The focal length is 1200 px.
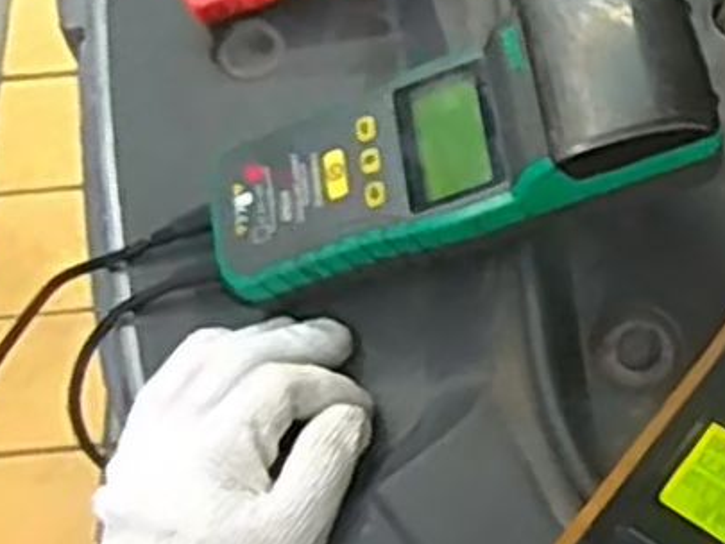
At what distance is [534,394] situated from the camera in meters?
0.522

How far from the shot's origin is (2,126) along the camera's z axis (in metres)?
1.979

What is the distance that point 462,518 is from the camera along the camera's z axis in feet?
1.656

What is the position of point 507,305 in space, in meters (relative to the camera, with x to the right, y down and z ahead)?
(0.065, 0.015, 0.543)

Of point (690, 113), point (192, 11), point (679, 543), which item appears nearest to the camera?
point (679, 543)

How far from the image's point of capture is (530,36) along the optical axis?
52.6 cm

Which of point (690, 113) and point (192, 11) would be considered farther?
point (192, 11)

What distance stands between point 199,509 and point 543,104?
21.6 cm

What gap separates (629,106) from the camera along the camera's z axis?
0.496 meters

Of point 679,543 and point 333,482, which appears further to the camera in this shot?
point 333,482

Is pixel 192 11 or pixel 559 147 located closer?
pixel 559 147

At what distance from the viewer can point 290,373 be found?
52.6 cm

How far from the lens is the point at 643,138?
0.493m

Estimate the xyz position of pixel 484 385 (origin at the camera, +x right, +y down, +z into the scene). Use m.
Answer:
(0.054, 0.050, 0.535)

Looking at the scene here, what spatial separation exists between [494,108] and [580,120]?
51 millimetres

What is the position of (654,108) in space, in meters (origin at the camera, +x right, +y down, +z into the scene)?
(0.121, -0.069, 0.494)

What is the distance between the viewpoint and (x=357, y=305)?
57.2 centimetres

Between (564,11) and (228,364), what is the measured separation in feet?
0.685

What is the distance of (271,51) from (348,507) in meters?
0.272

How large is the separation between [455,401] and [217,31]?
25.6cm

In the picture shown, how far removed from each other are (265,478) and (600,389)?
0.490 ft

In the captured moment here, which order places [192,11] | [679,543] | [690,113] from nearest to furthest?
[679,543] < [690,113] < [192,11]

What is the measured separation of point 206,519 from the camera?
1.611 feet
